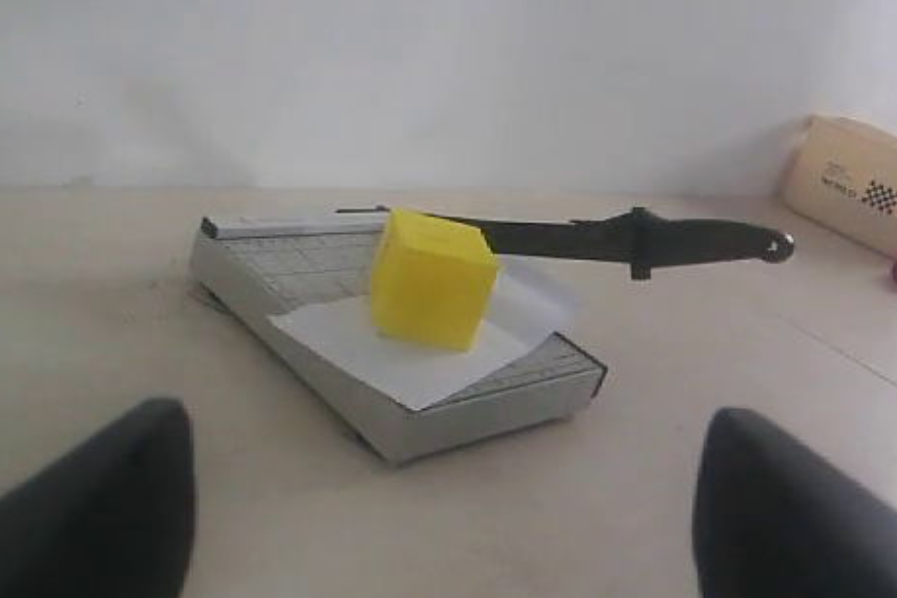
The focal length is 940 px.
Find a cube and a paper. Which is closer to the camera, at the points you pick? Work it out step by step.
Cube: at (436, 266), depth ≈ 55.2 cm
Paper: at (532, 305), depth ≈ 64.2 cm
Depths: 55.2 < 64.2
Answer: cube
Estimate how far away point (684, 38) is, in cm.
111.8
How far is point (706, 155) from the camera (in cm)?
127.8
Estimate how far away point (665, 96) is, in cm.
114.9
